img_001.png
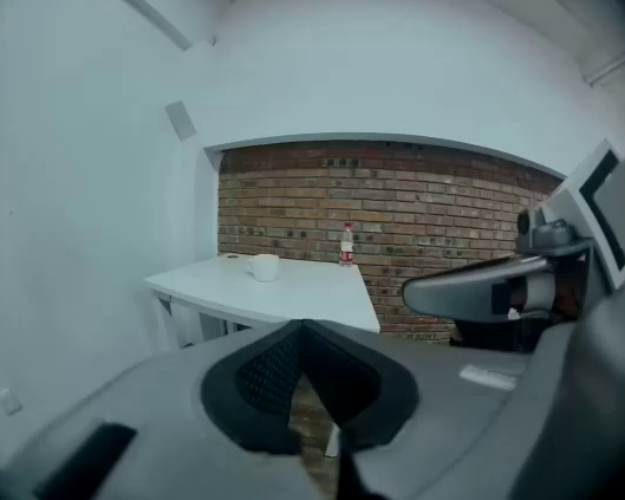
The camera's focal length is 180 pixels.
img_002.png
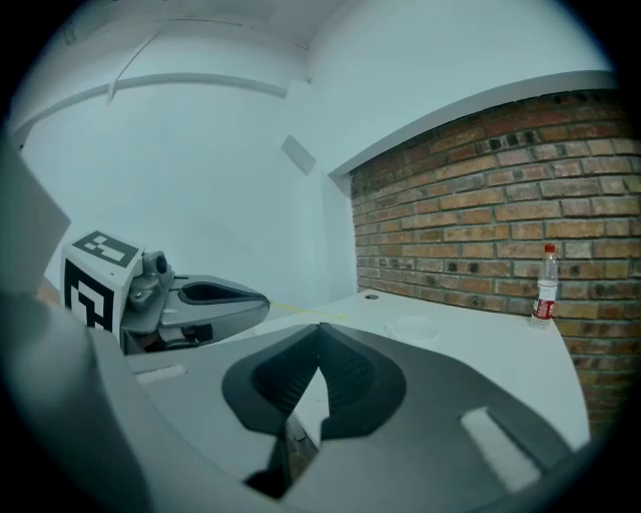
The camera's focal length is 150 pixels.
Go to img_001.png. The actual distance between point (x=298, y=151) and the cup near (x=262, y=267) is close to six hundred ninety-eight millimetres.
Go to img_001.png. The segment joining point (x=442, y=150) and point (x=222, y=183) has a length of one thousand three hundred forty millimetres.
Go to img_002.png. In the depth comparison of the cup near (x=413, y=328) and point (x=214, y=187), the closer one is the cup near (x=413, y=328).
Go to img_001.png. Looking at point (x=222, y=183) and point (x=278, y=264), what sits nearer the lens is point (x=278, y=264).
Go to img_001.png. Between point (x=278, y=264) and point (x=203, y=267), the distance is three hundred eighty-one millimetres.
